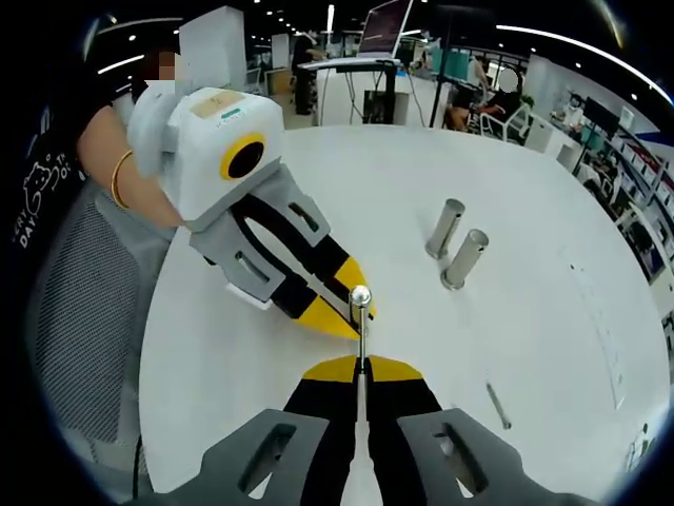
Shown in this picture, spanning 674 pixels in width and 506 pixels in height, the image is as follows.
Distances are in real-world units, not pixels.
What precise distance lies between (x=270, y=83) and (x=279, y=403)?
5.058m

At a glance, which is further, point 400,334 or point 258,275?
point 400,334

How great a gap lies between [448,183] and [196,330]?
38.6cm

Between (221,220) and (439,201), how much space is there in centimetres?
26.9

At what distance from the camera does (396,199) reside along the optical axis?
0.938 ft

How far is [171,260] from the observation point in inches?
8.40

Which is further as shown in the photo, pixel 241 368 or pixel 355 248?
pixel 355 248

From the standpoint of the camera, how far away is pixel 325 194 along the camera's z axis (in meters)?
0.289

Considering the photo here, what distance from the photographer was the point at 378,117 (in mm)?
2023

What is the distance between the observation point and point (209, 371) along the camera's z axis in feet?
0.470

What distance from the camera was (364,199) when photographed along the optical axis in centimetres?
28.3

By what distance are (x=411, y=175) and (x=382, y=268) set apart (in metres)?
0.190

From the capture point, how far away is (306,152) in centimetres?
37.2

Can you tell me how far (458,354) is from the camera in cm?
16.2

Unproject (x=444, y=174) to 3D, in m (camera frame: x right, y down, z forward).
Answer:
(0.160, -0.141, 0.340)

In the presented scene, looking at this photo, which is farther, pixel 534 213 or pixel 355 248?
pixel 534 213

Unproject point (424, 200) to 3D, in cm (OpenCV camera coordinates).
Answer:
(10.0, -7.7, 28.7)

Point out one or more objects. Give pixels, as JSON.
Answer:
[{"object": "cotter pin", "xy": [362, 339]}]
